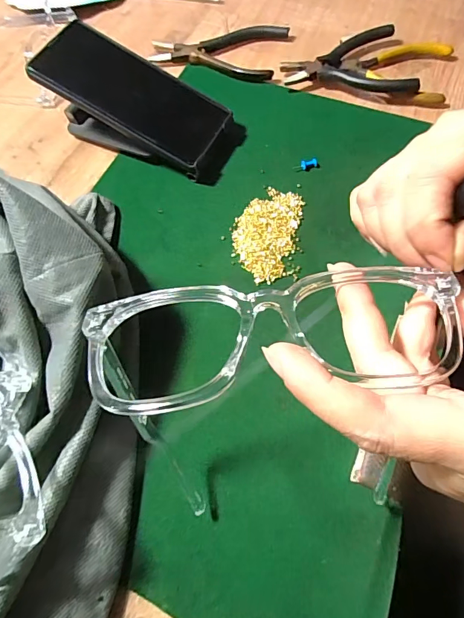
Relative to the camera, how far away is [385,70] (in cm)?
39.6

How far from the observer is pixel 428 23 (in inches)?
16.69

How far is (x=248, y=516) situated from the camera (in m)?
0.268

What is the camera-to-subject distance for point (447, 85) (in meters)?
0.387

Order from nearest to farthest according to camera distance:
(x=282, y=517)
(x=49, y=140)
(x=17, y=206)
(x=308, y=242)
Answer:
(x=17, y=206), (x=282, y=517), (x=308, y=242), (x=49, y=140)

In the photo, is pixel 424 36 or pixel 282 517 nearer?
pixel 282 517

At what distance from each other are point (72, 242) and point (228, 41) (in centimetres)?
31.8

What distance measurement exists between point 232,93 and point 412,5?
0.248 metres

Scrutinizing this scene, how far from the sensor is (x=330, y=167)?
1.170 feet

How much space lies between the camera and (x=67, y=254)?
0.815ft

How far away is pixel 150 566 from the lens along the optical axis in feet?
0.868

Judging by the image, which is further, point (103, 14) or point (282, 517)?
point (103, 14)

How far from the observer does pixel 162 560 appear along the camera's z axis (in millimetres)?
265

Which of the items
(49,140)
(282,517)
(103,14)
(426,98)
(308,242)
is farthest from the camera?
(103,14)

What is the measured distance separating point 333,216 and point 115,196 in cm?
19.2

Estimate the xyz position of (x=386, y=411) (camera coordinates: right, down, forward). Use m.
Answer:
(0.047, 0.029, 0.126)

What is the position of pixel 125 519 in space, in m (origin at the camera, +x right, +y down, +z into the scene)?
(-0.061, 0.120, 0.266)

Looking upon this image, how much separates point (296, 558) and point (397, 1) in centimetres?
55.9

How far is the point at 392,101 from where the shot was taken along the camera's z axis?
1.231 feet

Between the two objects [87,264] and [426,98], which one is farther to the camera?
[426,98]

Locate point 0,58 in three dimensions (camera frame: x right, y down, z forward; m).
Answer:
(-0.259, -0.288, 0.460)

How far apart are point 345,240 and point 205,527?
0.222 metres
